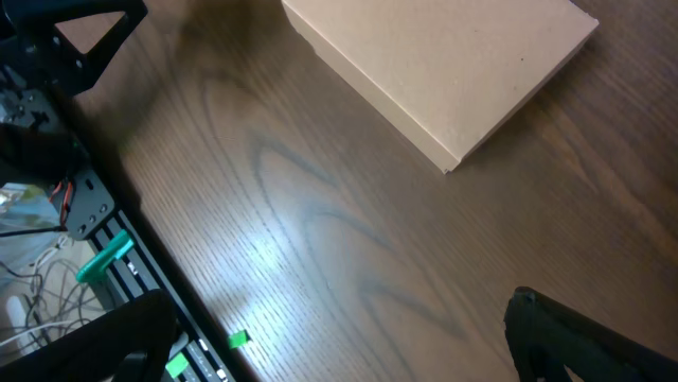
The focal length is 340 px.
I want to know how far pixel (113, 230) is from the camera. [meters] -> Around 0.391 m
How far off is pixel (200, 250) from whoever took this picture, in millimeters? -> Around 390 mm
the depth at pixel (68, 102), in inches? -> Around 17.5 in
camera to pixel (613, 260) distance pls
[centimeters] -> Around 30.7 cm
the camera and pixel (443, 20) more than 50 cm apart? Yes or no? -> No
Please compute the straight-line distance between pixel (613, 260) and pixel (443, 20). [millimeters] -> Around 261 mm
